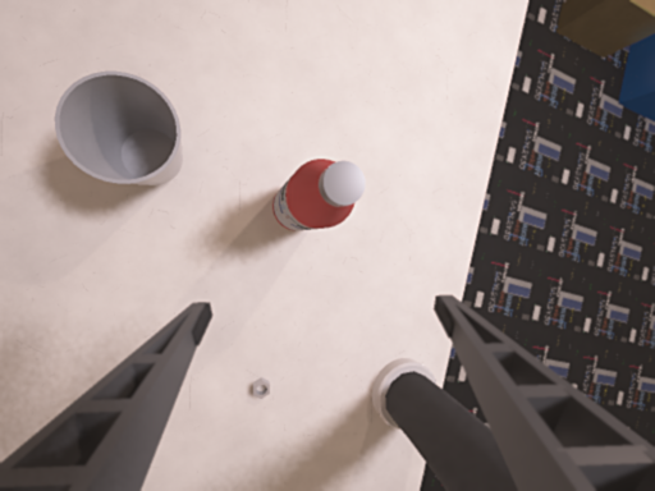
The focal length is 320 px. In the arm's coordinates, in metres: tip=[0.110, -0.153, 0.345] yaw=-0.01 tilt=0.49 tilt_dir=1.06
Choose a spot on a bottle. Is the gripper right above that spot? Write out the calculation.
Bottle: at (310, 200)
Going straight down, the gripper lands at: (262, 256)
Gap right in the image ≈ 0.025 m
Gap up in the image ≈ 0.051 m
Image right, in the arm's axes = (cos(yaw), sin(yaw)) = (cos(-0.01), sin(-0.01)) = (1.000, -0.010)
Image up, in the arm's axes = (-sin(yaw), cos(yaw)) = (0.010, 1.000)
Move = gap right × image right + gap up × image up = 0.025 × (1.000, -0.010) + 0.051 × (0.010, 1.000) = (0.026, 0.051) m
Goal = tip + move = (0.110, -0.153) + (0.026, 0.051) = (0.136, -0.102) m
Length of the move = √(0.026² + 0.051²) = 0.057 m
Lined up (within 0.02 m)? 0.057 ≥ 0.02, so no
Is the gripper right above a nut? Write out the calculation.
Nut: at (261, 393)
Going straight down, the gripper lands at: (262, 256)
Gap right in the image ≈ -0.008 m
Gap up in the image ≈ -0.164 m
Image right, in the arm's axes = (cos(yaw), sin(yaw)) = (cos(-0.01), sin(-0.01)) = (1.000, -0.010)
Image up, in the arm's axes = (-sin(yaw), cos(yaw)) = (0.010, 1.000)
Move = gap right × image right + gap up × image up = -0.008 × (1.000, -0.010) + (-0.164) × (0.010, 1.000) = (-0.010, -0.164) m
Goal = tip + move = (0.110, -0.153) + (-0.010, -0.164) = (0.100, -0.317) m
Length of the move = √((-0.010)² + (-0.164)²) = 0.164 m
Lined up (within 0.02 m)? 0.164 ≥ 0.02, so no
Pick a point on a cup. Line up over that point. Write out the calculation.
Cup: at (119, 129)
Going straight down, the gripper lands at: (262, 256)
Gap right in the image ≈ -0.139 m
Gap up in the image ≈ 0.136 m
Image right, in the arm's axes = (cos(yaw), sin(yaw)) = (cos(-0.01), sin(-0.01)) = (1.000, -0.010)
Image up, in the arm's axes = (-sin(yaw), cos(yaw)) = (0.010, 1.000)
Move = gap right × image right + gap up × image up = -0.139 × (1.000, -0.010) + 0.136 × (0.010, 1.000) = (-0.138, 0.137) m
Goal = tip + move = (0.110, -0.153) + (-0.138, 0.137) = (-0.028, -0.016) m
Length of the move = √((-0.138)² + 0.137²) = 0.194 m
Already lined up (within 0.02 m)? 0.194 ≥ 0.02, so no
